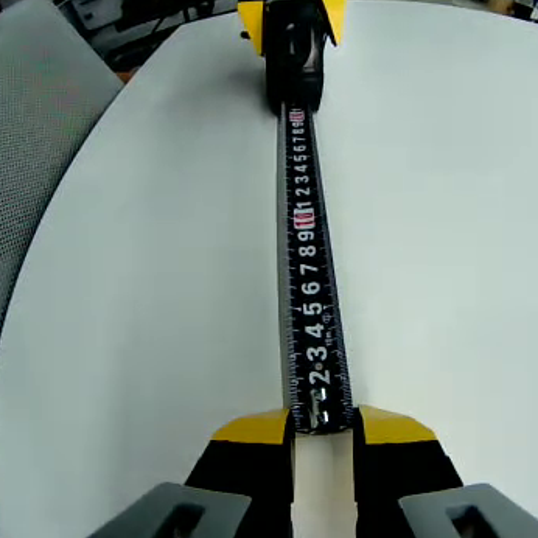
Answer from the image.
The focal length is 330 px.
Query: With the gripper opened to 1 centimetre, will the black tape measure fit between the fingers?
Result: no
